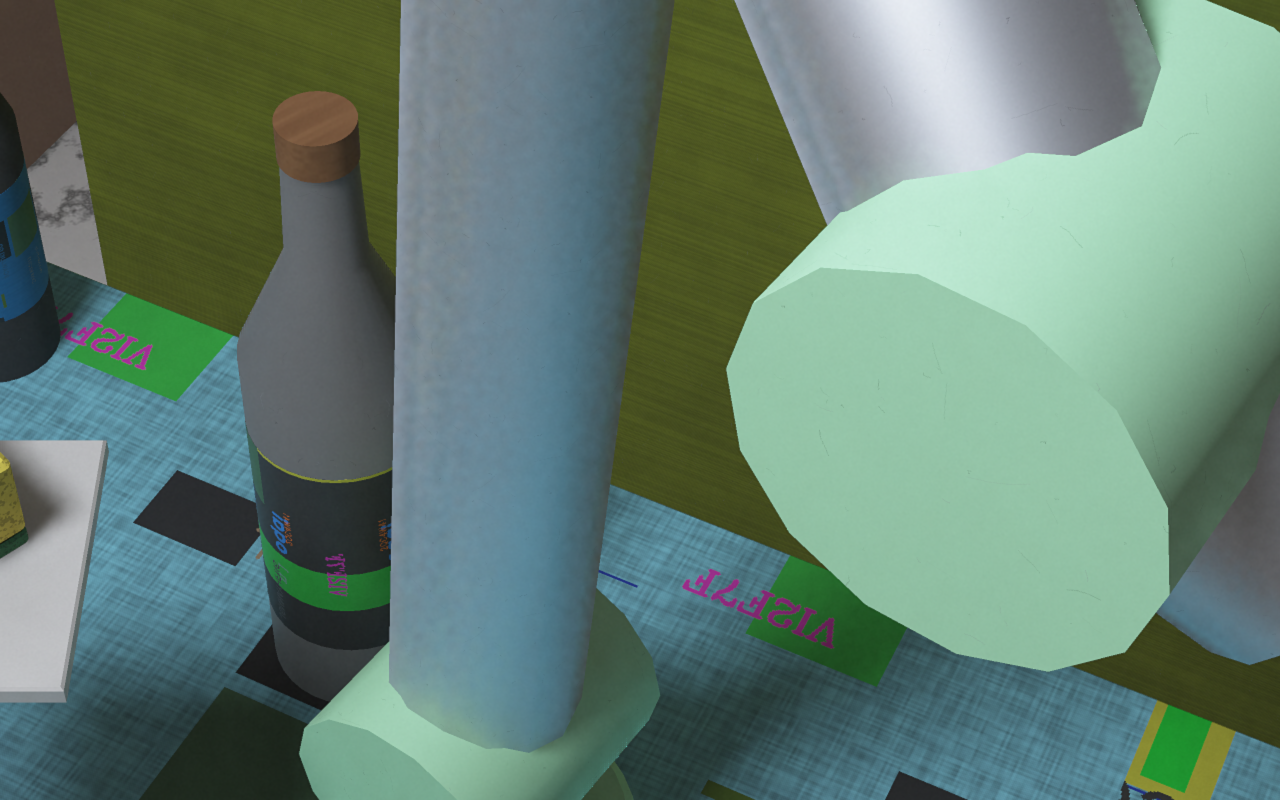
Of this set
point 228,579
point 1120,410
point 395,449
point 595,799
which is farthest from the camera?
point 228,579

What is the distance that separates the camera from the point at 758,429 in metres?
0.453

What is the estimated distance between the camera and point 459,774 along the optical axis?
0.816 meters

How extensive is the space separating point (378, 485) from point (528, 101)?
0.343 meters

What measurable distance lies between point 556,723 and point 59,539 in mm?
191

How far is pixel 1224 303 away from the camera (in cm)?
41.5

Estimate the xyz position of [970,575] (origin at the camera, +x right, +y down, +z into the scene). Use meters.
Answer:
(0.063, 0.034, 0.442)

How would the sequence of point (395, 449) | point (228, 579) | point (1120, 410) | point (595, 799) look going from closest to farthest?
point (1120, 410) → point (395, 449) → point (595, 799) → point (228, 579)

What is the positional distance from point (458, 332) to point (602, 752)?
0.257 meters

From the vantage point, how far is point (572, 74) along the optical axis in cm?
58.6

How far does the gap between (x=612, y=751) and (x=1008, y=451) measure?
0.481m

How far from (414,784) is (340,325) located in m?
0.171

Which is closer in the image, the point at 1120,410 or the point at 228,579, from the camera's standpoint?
the point at 1120,410

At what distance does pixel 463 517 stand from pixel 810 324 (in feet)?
1.041

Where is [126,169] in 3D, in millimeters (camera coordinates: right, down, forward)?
(-350, -157, 1571)

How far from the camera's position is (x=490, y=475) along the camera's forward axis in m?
0.707

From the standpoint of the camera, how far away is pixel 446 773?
0.814m

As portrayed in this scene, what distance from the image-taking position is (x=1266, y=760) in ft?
3.297

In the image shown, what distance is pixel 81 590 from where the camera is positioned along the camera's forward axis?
0.750 metres

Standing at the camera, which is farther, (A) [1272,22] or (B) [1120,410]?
(A) [1272,22]

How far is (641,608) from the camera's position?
3.443 ft

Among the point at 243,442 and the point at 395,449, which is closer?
the point at 395,449

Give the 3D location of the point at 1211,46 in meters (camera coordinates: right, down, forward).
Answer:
(0.110, -0.068, 0.446)
